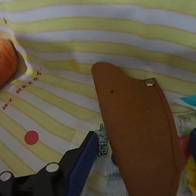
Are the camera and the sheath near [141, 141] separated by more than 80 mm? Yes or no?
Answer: yes
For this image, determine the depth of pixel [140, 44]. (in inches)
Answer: The camera is 5.1 in from pixel [140, 44].
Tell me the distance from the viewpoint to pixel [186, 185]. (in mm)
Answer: Depth: 92 mm.
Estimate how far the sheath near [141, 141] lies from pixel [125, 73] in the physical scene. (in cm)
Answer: They're about 7.1 cm apart.
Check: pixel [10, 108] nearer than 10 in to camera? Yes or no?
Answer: yes
